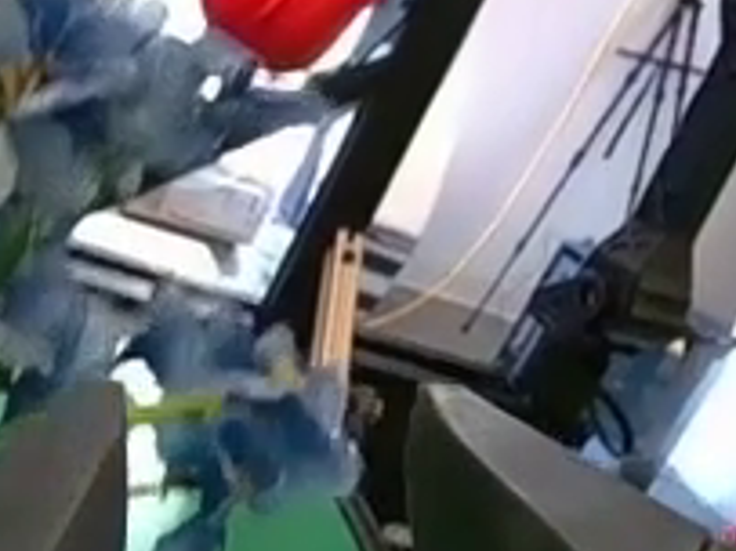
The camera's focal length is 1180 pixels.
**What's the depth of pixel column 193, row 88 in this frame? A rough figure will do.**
8 inches

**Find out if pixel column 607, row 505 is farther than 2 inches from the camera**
Yep

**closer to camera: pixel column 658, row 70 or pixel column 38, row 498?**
Pixel column 38, row 498

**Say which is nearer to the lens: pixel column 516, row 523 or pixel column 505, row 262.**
Pixel column 516, row 523

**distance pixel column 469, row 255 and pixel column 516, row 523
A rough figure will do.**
153 inches

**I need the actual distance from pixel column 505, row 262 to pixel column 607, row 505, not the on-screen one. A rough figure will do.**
157 inches

